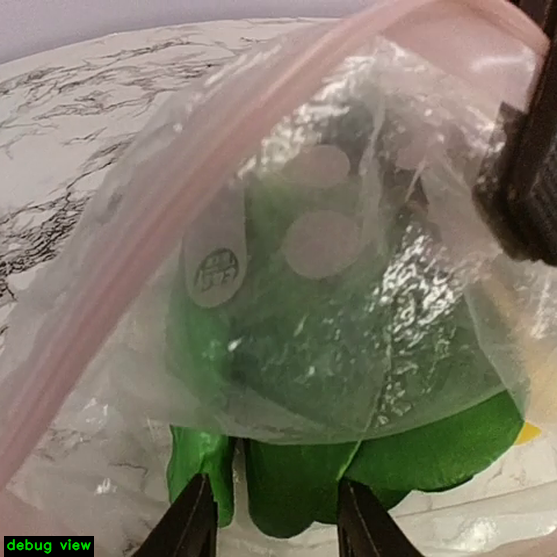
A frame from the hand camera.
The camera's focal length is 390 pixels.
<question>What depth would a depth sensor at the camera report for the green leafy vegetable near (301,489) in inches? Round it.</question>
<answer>About 5 inches</answer>
